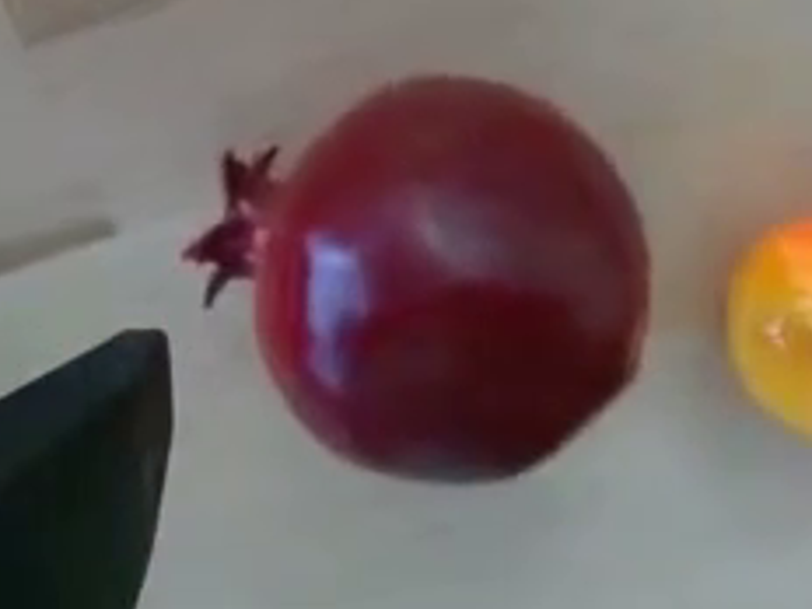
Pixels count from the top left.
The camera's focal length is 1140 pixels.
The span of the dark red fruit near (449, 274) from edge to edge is 45 mm.
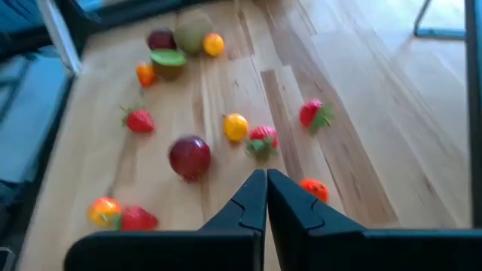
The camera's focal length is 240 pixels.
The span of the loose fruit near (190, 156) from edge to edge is 47 mm.
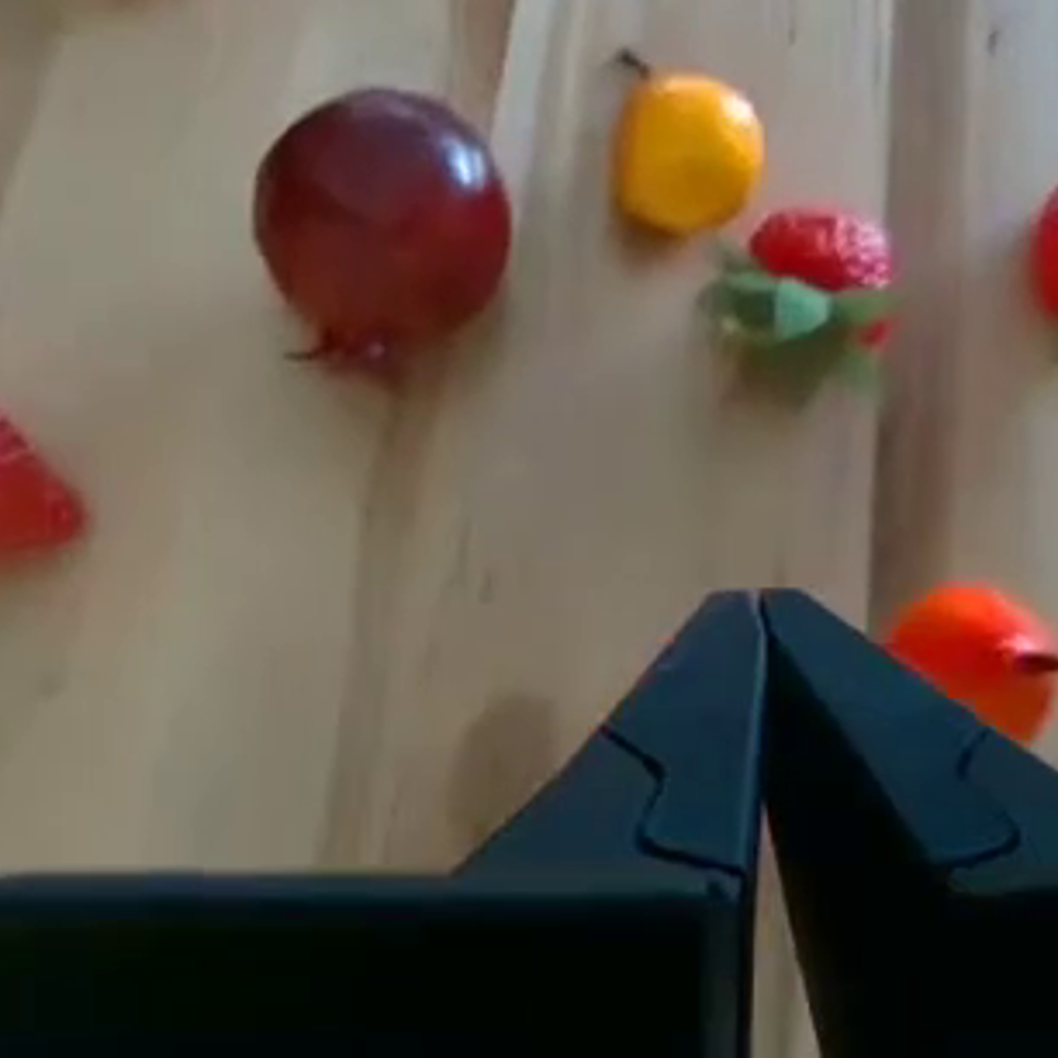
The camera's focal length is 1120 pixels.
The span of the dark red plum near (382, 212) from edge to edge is 43 mm.
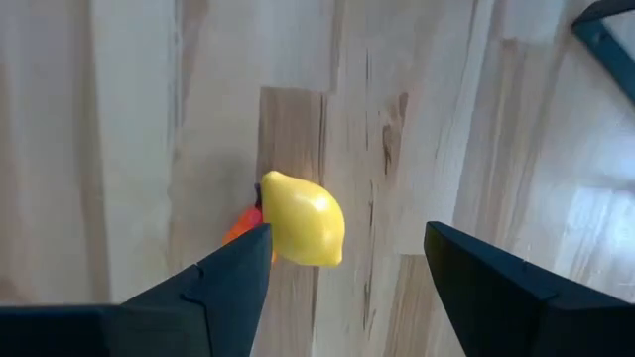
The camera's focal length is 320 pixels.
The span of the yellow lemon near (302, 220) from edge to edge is 43 mm.
